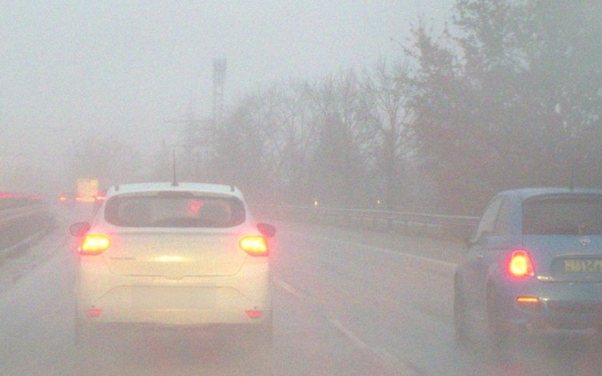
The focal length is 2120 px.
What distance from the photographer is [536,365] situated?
1797 centimetres

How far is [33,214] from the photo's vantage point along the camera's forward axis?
16.9 metres

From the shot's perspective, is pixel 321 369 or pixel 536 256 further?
pixel 536 256

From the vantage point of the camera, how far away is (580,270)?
59.1 ft

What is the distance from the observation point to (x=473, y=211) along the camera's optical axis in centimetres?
1818

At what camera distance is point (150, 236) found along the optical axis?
17118 mm

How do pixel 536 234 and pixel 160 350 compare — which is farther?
pixel 536 234

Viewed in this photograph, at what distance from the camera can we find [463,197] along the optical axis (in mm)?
18064

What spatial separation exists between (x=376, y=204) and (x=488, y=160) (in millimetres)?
1032

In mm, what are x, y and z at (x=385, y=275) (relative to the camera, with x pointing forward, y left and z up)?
(18122, -721, -747)

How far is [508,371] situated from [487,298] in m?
0.64

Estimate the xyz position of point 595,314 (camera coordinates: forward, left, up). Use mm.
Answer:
(18004, -2485, -1063)

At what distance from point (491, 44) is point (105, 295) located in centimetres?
392

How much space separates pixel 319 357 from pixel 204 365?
3.06ft

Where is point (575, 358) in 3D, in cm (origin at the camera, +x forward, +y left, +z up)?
(1809, -232, -144)

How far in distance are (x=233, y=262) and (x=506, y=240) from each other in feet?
8.24

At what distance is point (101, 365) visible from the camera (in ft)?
55.5

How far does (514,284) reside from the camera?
716 inches

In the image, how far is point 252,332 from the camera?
56.1 feet

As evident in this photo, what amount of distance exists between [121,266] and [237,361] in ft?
3.98
